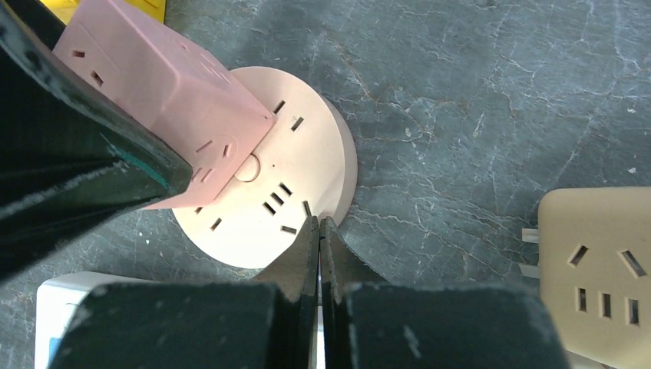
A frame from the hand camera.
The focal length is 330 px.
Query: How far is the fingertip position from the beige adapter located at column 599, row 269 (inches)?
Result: 4
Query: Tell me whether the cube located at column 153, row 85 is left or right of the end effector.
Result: left
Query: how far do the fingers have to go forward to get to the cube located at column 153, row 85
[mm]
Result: 10
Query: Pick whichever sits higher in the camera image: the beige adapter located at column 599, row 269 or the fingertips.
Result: the fingertips
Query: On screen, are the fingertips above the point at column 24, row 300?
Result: yes
